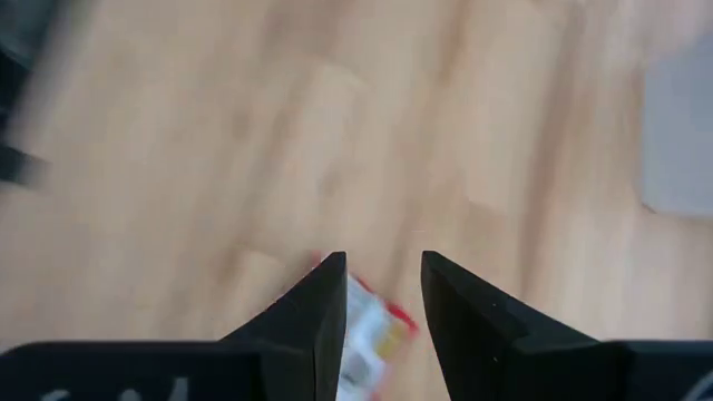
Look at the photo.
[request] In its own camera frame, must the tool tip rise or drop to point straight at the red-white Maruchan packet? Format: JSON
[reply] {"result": "down"}
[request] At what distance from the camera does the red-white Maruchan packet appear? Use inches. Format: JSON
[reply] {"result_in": 12.9}
